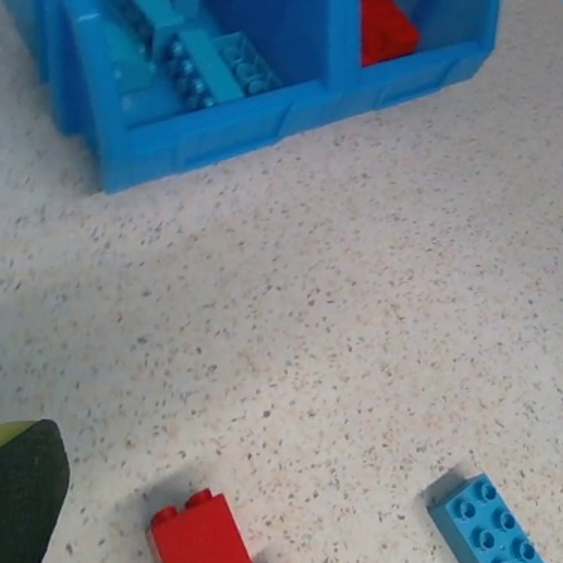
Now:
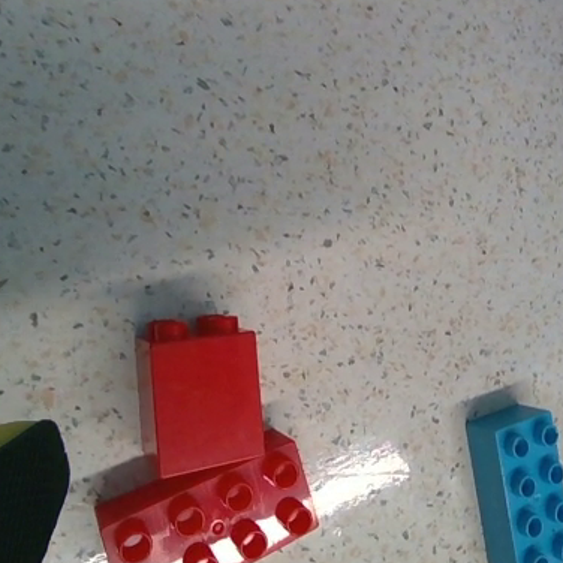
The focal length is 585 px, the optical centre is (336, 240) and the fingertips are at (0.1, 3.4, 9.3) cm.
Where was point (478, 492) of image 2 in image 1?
out of view
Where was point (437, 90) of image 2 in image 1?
[310, 276]
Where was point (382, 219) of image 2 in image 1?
[301, 381]
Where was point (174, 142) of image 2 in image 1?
[134, 387]
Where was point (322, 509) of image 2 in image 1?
out of view
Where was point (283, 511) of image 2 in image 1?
out of view
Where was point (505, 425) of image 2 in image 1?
[452, 498]
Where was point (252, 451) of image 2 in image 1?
out of view
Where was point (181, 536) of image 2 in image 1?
out of view
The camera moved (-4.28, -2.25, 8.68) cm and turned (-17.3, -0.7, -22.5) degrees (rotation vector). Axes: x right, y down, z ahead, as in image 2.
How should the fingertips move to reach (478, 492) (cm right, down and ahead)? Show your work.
Match in image 1: out of view, so can't triangulate
Depth ≈ 24.5 cm
Right of the camera = (x − centre x) × depth ÷ focal length = (478 − 336) × 24.5 ÷ 585 = 5.9 cm
Down from the camera = (y − centre y) × depth ÷ focal length = (492 − 240) × 24.5 ÷ 585 = 10.6 cm
Offset = (right, down, depth) − fingertips = (5.9, 10.6, 24.5) − (0.1, 3.4, 9.3) = (5.8, 7.2, 15.2) cm
If I closed now, would that point be between the fingertips? no
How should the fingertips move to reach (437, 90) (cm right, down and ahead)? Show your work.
Match in image 1: (310, 276)
Lens distortion: small
Corrected for the turn = (310, 276) rotated by (17.3, 0.7, 22.5) degrees = (339, 89)
Shift in x = 339 − 437 = -98 px
Pixels from centre = 339 − 336 = 3 px
Depth = (focal length × move right − pixels from centre × move ahead) ÷ shift = (585 × (-4.28) − 3 × 8.68) ÷ (-98) = (-2503.8 − 26.04) ÷ (-98) = -2529.84 ÷ (-98) = 25.8 cm
Right of the camera = (x − centre x) × depth ÷ focal length = (437 − 336) × 25.8 ÷ 585 = 4.5 cm
Down from the camera = (y − centre y) × depth ÷ focal length = (90 − 240) × 25.8 ÷ 585 = -6.6 cm
Offset = (right, down, depth) − fingertips = (4.5, -6.6, 25.8) − (0.1, 3.4, 9.3) = (4.4, -10.0, 16.5) cm
If I closed now, would that point be between the fingertips? no
